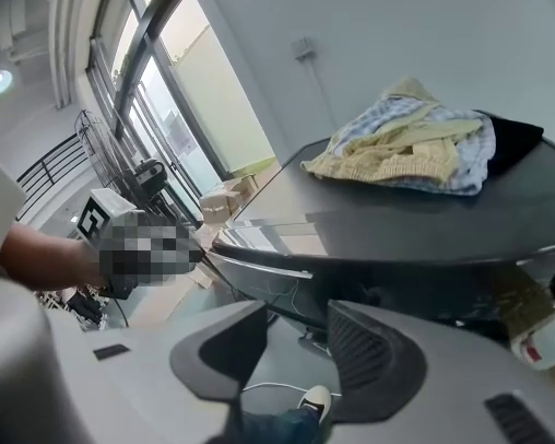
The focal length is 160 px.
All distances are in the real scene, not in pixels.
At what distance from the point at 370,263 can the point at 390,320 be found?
0.052 m

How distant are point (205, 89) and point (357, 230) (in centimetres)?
173.4

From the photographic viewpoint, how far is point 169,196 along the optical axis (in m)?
2.669

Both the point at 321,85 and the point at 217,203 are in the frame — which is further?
the point at 217,203

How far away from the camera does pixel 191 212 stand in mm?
2801

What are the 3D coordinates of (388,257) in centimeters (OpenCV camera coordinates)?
(8.1, 2.7, 10.3)

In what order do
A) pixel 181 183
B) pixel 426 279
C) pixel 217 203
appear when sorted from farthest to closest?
pixel 181 183 > pixel 217 203 > pixel 426 279

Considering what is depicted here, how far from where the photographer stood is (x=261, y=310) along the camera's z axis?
9.6cm

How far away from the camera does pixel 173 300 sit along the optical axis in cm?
168.4

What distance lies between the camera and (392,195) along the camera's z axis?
0.491 feet

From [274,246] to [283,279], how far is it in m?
0.037

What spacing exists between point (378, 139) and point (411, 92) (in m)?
0.249

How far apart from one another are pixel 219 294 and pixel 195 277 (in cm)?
50.8

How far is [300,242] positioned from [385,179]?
4.42 inches

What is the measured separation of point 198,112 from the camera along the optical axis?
1.404 m

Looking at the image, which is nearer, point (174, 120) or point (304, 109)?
point (304, 109)

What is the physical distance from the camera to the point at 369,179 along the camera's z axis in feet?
0.537

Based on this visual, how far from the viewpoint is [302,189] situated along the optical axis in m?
0.267

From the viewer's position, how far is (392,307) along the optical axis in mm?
126

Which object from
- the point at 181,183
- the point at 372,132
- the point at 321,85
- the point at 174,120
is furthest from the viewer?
the point at 181,183

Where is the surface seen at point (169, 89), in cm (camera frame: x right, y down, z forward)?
(-112.9, -132.2, 125.7)

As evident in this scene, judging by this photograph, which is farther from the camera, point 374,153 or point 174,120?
point 174,120

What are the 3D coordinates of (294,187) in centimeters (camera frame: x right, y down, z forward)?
(3.0, -6.2, 28.9)
